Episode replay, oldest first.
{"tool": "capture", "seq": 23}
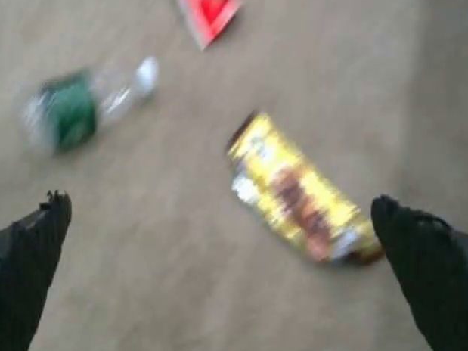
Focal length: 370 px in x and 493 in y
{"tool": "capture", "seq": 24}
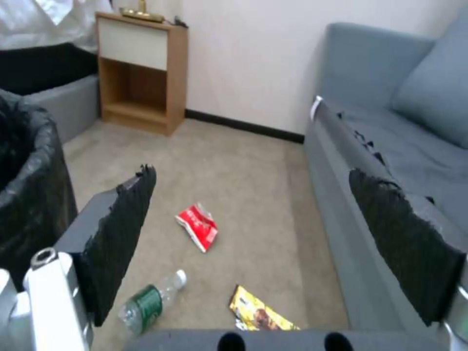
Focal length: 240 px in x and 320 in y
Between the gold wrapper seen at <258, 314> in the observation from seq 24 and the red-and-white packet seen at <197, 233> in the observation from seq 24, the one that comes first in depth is the gold wrapper.
